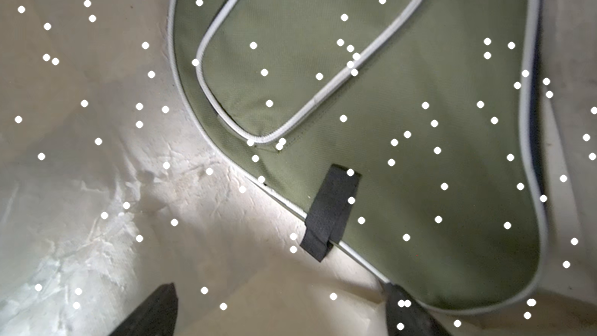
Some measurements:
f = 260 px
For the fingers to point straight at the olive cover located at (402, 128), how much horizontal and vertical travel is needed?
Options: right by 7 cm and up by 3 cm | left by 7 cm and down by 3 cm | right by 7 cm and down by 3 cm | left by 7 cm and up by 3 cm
right by 7 cm and up by 3 cm
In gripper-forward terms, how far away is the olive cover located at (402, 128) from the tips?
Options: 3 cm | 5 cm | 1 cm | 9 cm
9 cm
